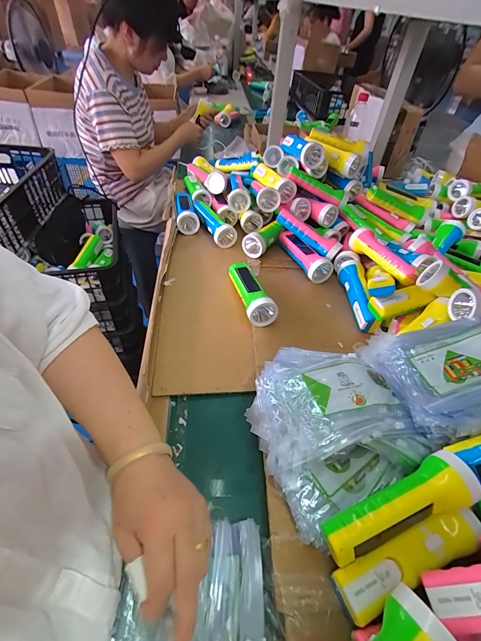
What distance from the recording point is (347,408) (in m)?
0.370

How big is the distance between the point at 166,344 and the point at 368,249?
17.58 inches

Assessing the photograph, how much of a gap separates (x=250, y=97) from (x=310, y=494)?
2.258 m

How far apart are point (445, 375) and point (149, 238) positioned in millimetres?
1162

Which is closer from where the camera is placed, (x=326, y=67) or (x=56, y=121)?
(x=56, y=121)

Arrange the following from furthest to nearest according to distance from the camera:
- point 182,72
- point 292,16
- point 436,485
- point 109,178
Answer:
point 182,72, point 109,178, point 292,16, point 436,485

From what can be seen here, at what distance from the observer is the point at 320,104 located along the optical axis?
65.07 inches

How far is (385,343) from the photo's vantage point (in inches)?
17.66

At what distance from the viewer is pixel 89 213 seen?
1.036 m

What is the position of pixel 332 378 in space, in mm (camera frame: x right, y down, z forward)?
(124, 78, 409)

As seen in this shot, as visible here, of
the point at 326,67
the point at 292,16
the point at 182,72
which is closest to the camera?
the point at 292,16

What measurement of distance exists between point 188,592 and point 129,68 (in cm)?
128.5

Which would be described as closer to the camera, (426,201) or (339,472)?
(339,472)

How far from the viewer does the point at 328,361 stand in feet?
1.455

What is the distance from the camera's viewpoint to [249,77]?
2.191 metres

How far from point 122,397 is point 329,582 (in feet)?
0.942

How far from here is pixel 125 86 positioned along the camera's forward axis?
0.932 metres

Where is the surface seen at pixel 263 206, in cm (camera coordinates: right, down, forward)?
(5.4, -26.6, 70.6)

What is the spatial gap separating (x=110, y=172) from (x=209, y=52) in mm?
1595

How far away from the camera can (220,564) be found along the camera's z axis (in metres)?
0.326

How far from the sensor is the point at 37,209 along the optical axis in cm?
87.2

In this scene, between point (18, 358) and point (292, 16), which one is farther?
point (292, 16)

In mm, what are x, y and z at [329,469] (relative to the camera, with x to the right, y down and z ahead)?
(103, 173, 352)
